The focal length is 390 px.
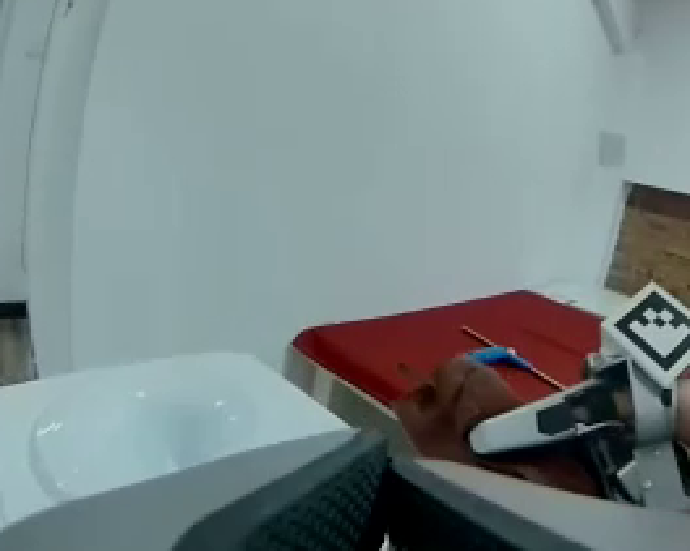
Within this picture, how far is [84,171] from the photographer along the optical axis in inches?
16.75

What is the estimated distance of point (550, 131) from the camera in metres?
1.298

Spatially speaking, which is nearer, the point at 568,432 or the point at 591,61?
the point at 568,432

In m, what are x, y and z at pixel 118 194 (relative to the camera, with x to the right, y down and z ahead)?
(-0.286, -0.100, 0.463)

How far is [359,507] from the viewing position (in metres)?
0.091

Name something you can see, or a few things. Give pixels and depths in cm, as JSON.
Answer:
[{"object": "dispenser", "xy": [134, 429], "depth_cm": 26.3}]

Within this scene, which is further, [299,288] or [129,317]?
[299,288]

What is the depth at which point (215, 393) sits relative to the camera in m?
0.317

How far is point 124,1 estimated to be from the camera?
1.261 ft

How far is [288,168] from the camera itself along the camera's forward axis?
2.057 feet

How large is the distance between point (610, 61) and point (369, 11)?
5.919 feet

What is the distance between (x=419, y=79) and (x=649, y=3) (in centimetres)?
215.6

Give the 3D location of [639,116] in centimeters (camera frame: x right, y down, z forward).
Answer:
(162.2, -89.3, 175.6)

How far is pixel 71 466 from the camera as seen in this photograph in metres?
0.209

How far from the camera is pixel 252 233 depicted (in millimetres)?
617

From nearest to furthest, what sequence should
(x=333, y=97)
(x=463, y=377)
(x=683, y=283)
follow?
(x=463, y=377) → (x=333, y=97) → (x=683, y=283)

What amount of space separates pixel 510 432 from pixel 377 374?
0.409 metres

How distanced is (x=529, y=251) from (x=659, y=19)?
1740 millimetres
